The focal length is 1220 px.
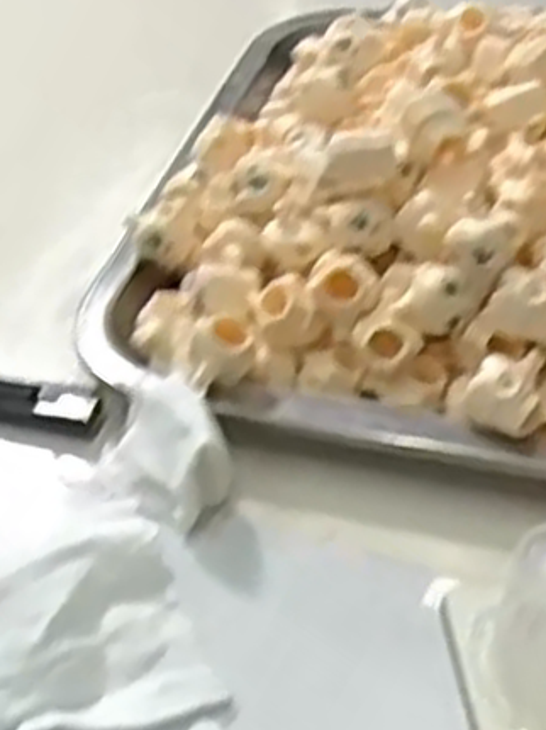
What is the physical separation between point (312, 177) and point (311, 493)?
99 mm

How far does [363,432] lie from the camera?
35.5cm

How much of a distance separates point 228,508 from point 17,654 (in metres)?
0.08

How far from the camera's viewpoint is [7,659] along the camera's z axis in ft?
0.98

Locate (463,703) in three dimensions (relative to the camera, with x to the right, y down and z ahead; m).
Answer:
(0.046, 0.081, 0.294)

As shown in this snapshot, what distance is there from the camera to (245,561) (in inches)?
13.25

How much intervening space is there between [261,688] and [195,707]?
1.8 centimetres

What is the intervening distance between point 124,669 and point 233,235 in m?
0.15

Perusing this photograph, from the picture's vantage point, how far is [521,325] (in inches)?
13.64

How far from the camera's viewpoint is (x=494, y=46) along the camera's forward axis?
430mm

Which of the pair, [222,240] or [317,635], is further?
[222,240]

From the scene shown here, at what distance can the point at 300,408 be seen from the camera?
357mm

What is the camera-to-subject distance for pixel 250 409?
1.174ft

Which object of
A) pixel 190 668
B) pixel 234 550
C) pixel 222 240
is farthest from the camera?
pixel 222 240

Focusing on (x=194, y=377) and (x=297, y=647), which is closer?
(x=297, y=647)

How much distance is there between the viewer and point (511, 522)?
343 millimetres

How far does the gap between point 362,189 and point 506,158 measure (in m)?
0.05

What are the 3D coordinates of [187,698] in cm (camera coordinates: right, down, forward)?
(-2.1, 8.2, 29.7)

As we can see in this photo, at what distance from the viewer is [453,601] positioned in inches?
12.46

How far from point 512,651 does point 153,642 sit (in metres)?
0.09

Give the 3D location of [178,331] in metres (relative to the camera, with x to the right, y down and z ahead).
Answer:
(-0.030, -0.010, 0.386)

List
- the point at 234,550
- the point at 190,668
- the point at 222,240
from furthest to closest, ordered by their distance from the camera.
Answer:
1. the point at 222,240
2. the point at 234,550
3. the point at 190,668
